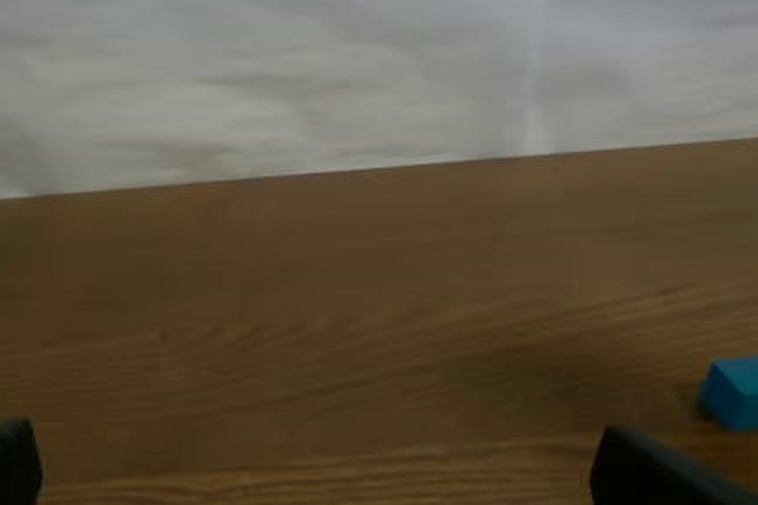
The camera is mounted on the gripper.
The distance from the camera to the blue cube comes out to 294 millimetres.
I need to move sideways to line up with the blue cube, and the move is 214 millimetres right.
